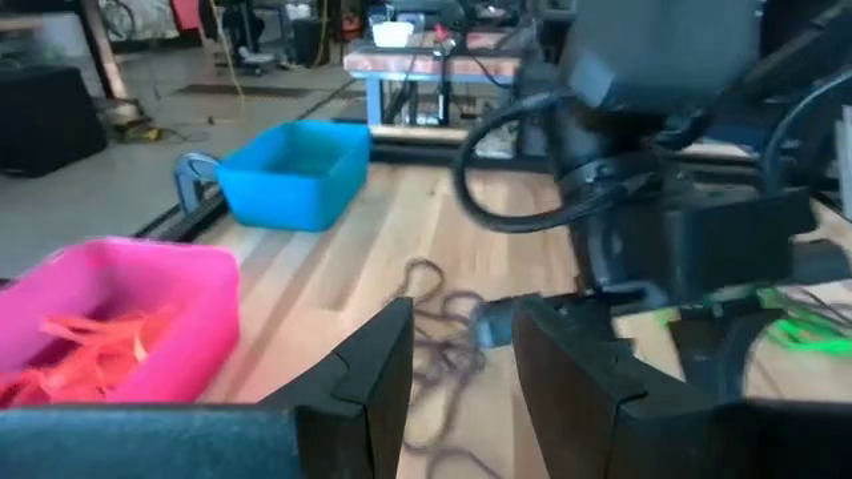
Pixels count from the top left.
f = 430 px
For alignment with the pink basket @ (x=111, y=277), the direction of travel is left.
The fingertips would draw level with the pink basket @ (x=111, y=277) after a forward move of 7.9 in.
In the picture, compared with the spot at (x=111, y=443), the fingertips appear higher.
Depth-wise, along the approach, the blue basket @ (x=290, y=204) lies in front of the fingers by 13.0 in.
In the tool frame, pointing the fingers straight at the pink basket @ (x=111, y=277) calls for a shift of 10.0 in to the left and 3.2 in down.
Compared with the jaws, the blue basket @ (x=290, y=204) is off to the left.
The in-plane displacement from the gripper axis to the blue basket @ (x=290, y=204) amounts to 6.0 in to the left and 2.3 in down.
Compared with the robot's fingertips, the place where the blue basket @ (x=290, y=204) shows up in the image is higher.
